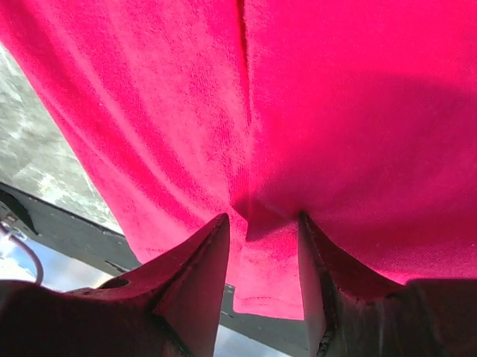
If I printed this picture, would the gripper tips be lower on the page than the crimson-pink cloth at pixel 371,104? yes
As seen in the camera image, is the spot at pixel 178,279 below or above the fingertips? below
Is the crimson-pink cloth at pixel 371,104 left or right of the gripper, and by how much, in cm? right: 3.4
